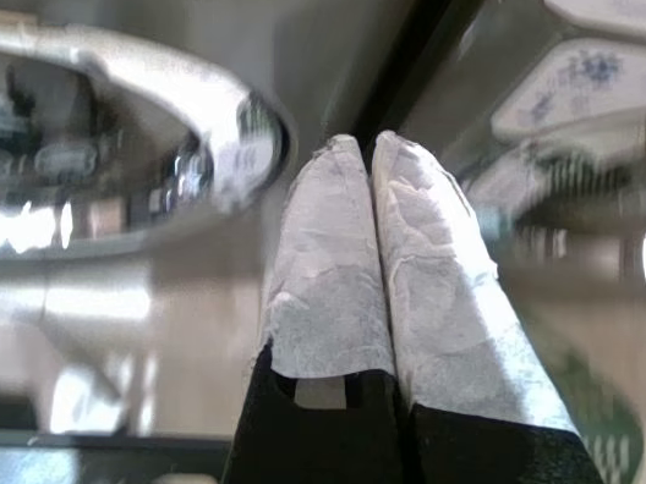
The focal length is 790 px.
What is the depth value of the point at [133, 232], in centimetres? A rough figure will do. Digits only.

91

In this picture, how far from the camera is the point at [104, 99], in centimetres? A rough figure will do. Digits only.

63

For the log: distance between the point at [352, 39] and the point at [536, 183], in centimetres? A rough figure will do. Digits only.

30

